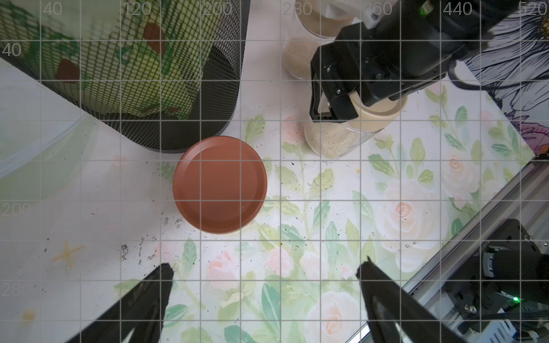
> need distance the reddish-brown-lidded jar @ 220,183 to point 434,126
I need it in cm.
Roughly 41.9 cm.
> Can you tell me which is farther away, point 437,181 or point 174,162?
Point 437,181, it's more distant.
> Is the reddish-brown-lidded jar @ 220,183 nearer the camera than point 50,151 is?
Yes.
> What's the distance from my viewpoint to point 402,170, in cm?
33.2 cm, roughly.
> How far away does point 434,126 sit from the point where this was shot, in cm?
Roughly 36.6 cm.
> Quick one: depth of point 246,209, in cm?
Point 246,209 sits about 16.4 cm away.
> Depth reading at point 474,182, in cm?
Depth: 35.5 cm.
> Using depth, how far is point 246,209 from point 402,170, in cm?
Around 30.3 cm, point to point.
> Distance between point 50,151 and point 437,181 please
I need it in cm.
They're about 59.6 cm apart.
